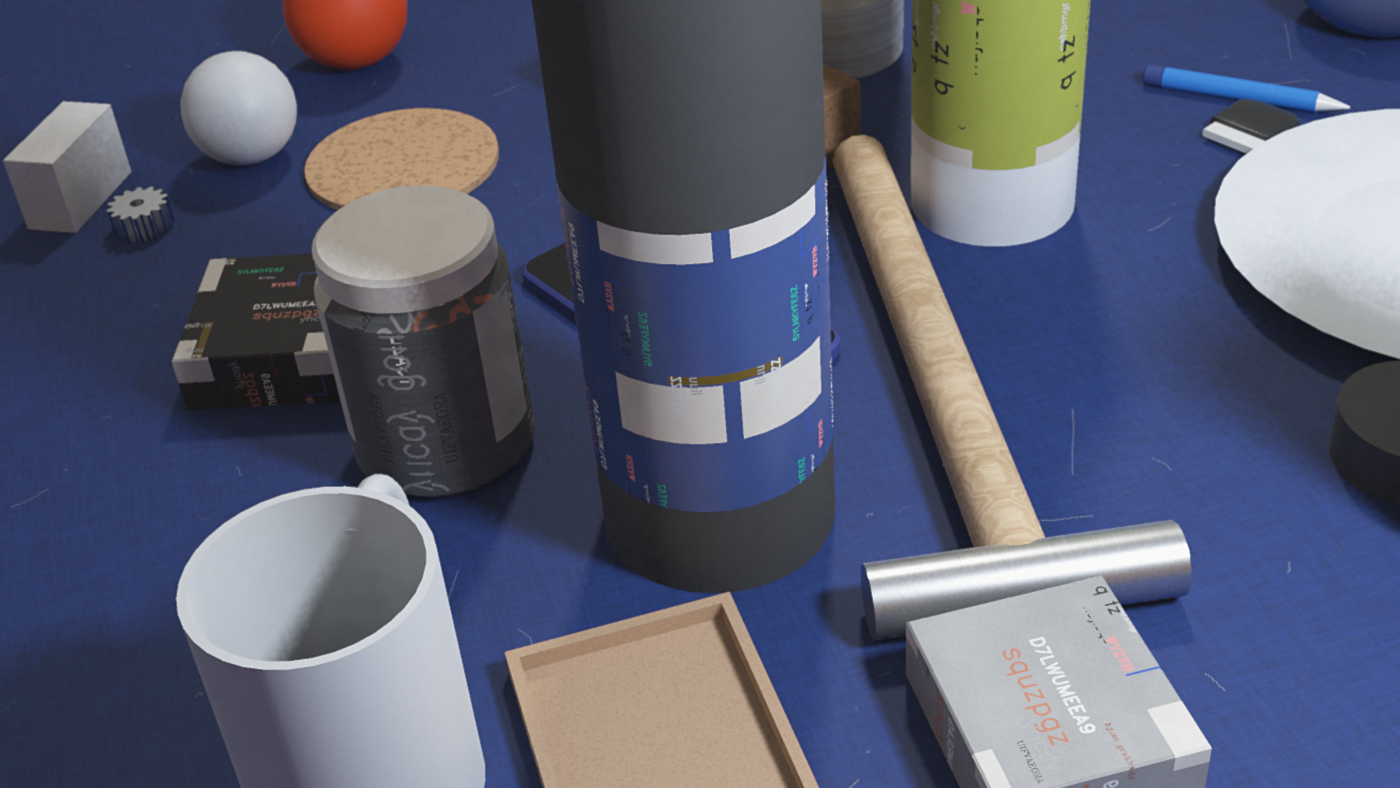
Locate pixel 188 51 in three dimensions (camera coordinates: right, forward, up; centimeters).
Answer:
(-29.3, 100.3, 19.6)

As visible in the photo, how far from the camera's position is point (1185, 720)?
1.767ft

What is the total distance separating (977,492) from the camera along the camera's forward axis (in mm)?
631

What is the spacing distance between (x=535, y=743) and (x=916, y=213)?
350 millimetres

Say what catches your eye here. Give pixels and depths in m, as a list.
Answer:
- jar (424, 339): 0.631 m
- box (255, 336): 0.731 m

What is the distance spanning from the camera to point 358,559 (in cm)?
55.7

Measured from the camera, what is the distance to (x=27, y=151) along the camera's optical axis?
2.764 feet

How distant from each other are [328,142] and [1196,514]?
0.485 m

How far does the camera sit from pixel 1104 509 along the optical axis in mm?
653

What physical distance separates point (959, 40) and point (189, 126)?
38.7cm

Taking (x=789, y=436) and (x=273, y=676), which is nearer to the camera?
(x=273, y=676)

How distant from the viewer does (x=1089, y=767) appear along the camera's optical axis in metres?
0.527

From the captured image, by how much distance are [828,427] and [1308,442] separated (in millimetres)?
196

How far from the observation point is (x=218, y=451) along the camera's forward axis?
0.717m

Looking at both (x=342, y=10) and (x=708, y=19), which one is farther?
(x=342, y=10)

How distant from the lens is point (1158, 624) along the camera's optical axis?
607 millimetres

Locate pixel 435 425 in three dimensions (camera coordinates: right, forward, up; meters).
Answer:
(-0.099, 0.655, -0.012)

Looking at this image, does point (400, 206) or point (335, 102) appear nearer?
point (400, 206)
